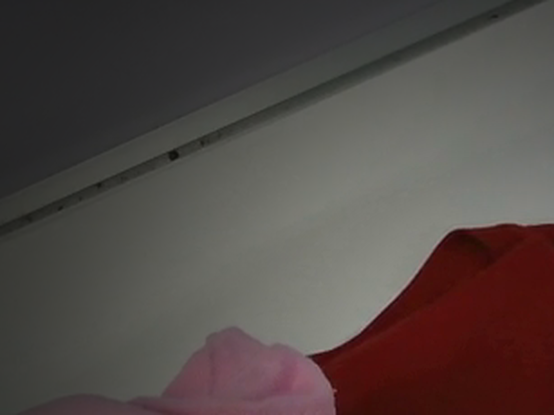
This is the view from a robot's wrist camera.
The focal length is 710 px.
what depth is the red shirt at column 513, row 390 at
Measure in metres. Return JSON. {"estimate_m": 0.337}
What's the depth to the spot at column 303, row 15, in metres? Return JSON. {"estimate_m": 0.400}
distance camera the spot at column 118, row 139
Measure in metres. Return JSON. {"estimate_m": 0.412}
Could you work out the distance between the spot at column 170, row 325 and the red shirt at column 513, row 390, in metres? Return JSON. {"estimate_m": 0.171}
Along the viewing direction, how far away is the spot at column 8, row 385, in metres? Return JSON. {"estimate_m": 0.399}
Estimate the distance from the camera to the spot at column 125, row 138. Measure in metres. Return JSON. {"estimate_m": 0.410}
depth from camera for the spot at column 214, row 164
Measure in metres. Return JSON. {"estimate_m": 0.394}
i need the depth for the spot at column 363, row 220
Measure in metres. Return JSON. {"estimate_m": 0.371}
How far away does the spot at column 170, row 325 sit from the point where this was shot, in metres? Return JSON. {"estimate_m": 0.383}
